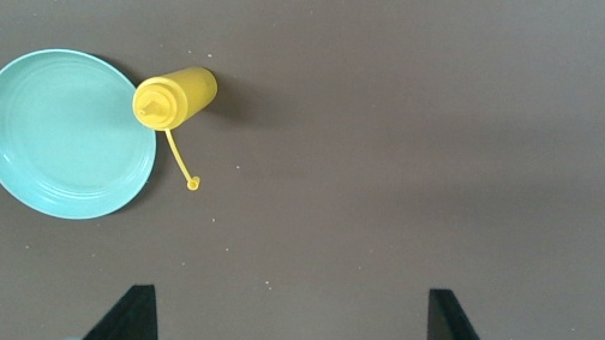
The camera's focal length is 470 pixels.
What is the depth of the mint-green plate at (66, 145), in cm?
52.9
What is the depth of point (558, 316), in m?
0.620
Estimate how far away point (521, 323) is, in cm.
62.0
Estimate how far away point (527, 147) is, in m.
0.566
